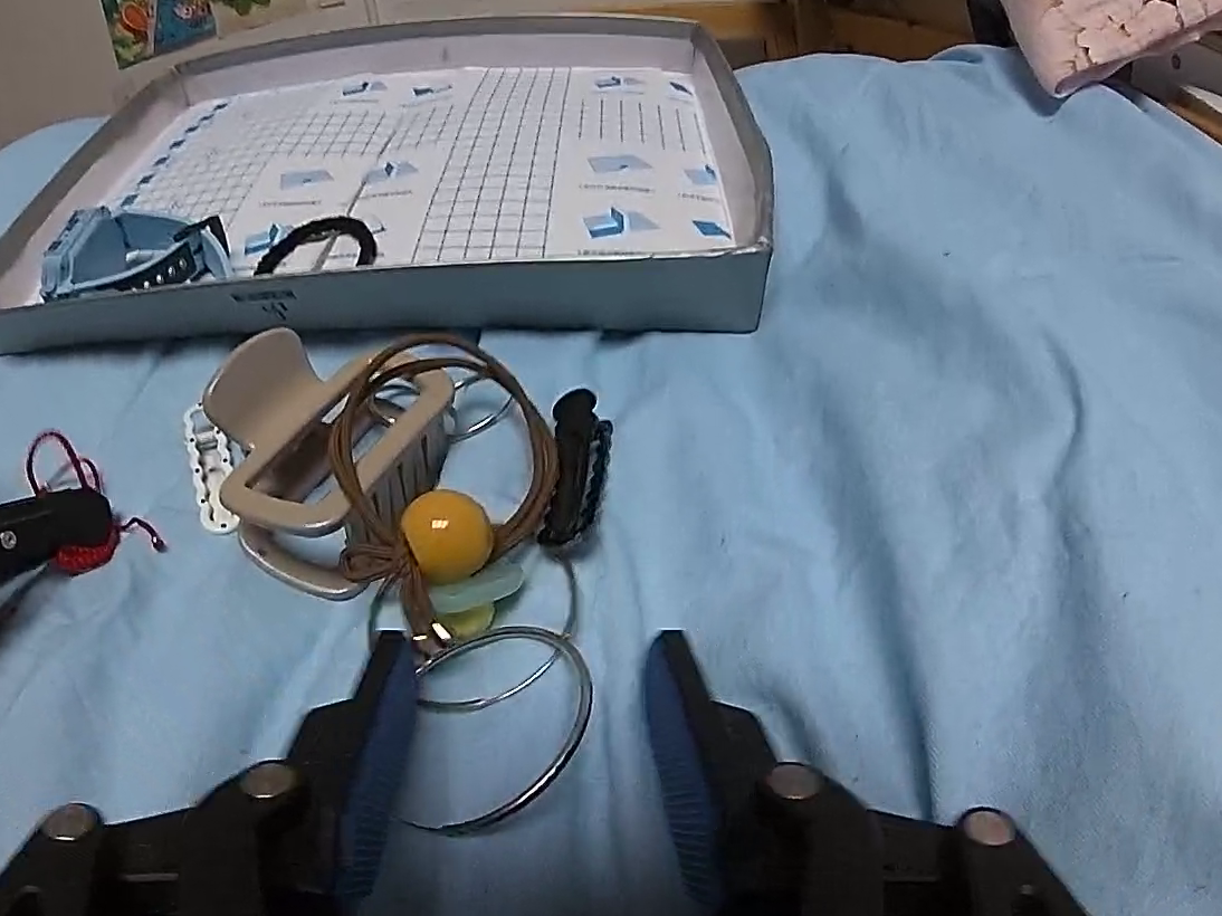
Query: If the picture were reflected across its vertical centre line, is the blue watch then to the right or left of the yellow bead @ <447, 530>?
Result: Right
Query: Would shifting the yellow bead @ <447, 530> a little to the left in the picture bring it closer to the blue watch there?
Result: Yes
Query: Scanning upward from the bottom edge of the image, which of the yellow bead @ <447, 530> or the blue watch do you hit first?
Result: The yellow bead
